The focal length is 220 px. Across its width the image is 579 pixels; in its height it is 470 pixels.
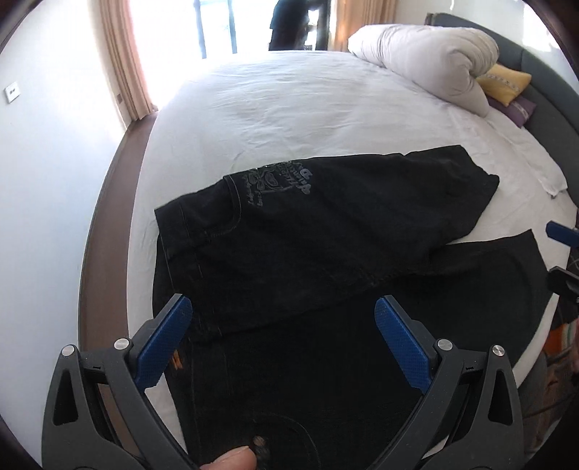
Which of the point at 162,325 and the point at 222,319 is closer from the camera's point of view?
the point at 162,325

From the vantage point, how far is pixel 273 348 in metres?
0.19

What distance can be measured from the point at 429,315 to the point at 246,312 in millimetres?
219

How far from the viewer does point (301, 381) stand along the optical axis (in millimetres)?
172

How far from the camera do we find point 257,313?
0.20 m

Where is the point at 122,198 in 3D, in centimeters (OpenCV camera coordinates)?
(-115.8, -26.8, 125.2)

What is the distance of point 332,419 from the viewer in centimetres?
15.3

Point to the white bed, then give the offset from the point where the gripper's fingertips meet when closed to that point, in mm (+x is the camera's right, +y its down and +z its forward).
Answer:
(290, 101), offset (10, -405, 404)

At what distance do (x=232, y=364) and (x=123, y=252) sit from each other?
1.26 metres

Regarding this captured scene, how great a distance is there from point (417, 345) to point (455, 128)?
83.0 centimetres

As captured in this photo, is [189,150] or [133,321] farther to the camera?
[189,150]

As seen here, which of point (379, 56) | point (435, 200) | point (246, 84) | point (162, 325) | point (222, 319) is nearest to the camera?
point (162, 325)

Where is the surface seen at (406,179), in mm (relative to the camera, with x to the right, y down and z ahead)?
(217, -103, 352)

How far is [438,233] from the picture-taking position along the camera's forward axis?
0.28m

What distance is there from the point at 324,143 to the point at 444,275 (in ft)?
1.07

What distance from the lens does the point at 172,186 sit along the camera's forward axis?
13.48 inches

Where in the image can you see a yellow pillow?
(505, 83)

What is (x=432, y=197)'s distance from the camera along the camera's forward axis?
335 millimetres

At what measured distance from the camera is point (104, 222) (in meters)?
1.13
